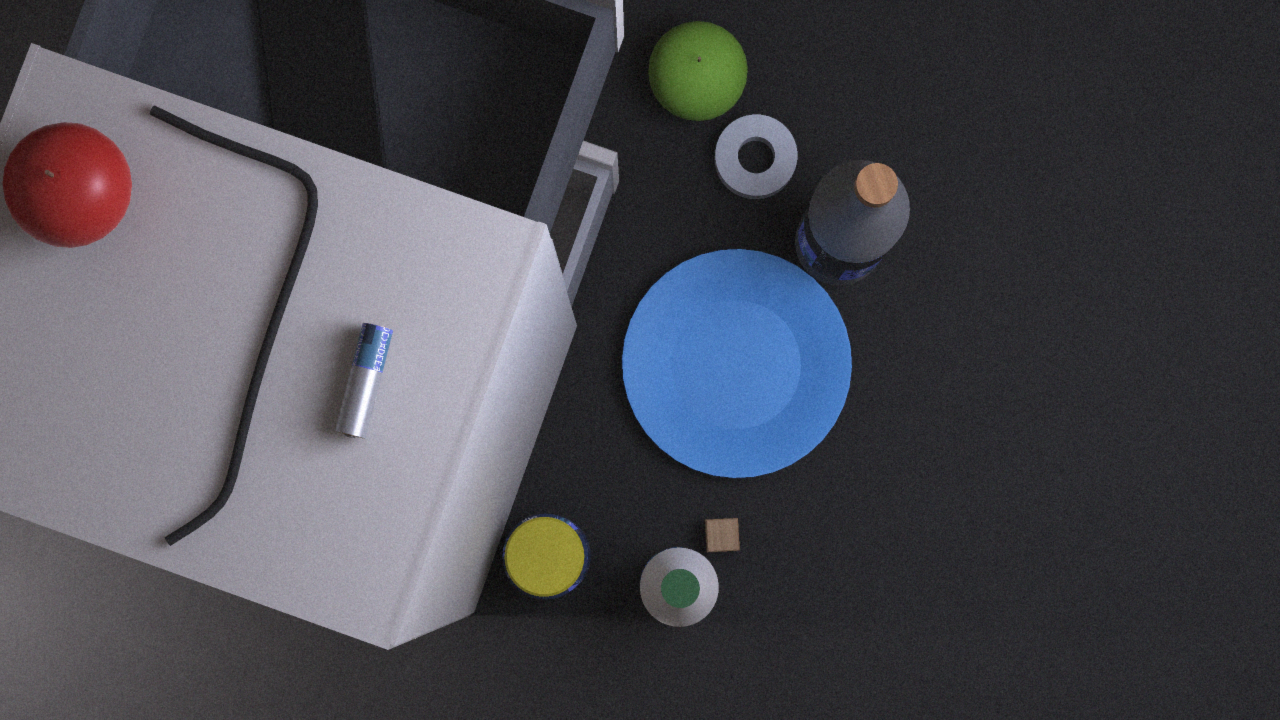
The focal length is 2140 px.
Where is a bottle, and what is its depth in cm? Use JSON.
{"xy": [851, 222], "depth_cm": 161.8}
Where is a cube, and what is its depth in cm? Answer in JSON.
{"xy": [722, 535], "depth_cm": 179.7}
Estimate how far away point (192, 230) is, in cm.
125.4
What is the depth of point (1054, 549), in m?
1.823
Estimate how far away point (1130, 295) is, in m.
1.841
